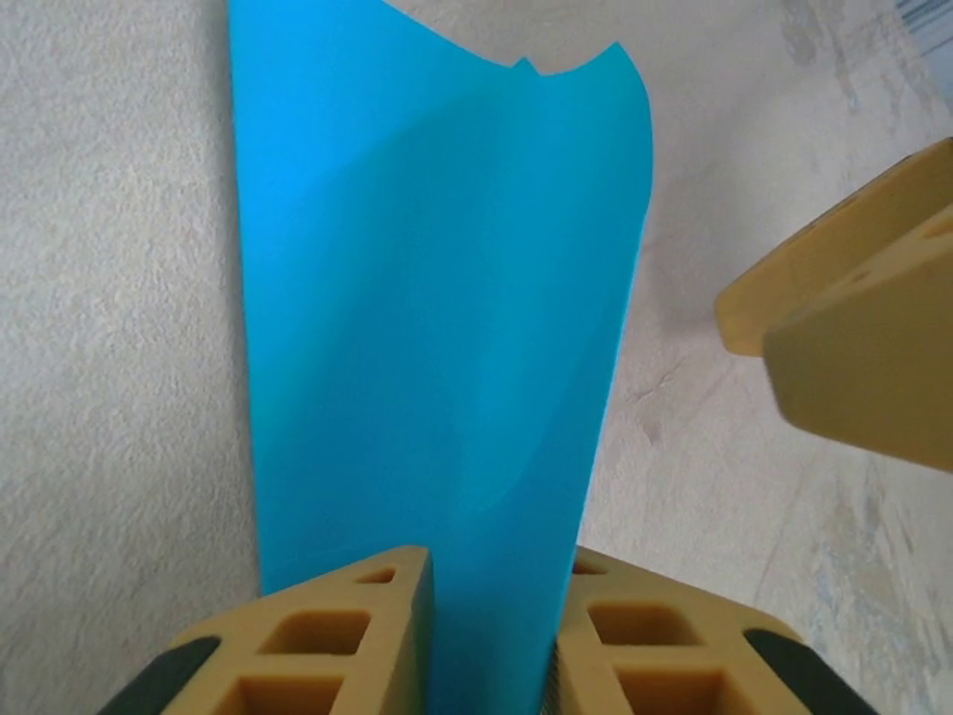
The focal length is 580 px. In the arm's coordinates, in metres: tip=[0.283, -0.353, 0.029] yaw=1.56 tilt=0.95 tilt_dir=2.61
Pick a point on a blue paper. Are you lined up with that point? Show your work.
Blue paper: pixel (444, 201)
Where the gripper would land if lowered straight down: (475, 565)
Error right in the picture ~ -0.005 m
Error up in the picture ~ 0.069 m
Picture right, in the arm's axes = (cos(yaw), sin(yaw)) = (cos(1.56), sin(1.56)) = (0.011, 1.000)
Picture up, in the arm's axes = (-sin(yaw), cos(yaw)) = (-1.000, 0.011)
Move = error right * picture right + error up * picture up = -0.005 * (0.011, 1.000) + 0.069 * (-1.000, 0.011) = (-0.069, -0.004) m
New position = tip + move = (0.283, -0.353) + (-0.069, -0.004) = (0.214, -0.357) m
Length of the move = sqrt((-0.069)**2 + (-0.004)**2) = 0.069 m
Lined up (within 0.02 m)? 0.069 >= 0.02, so no
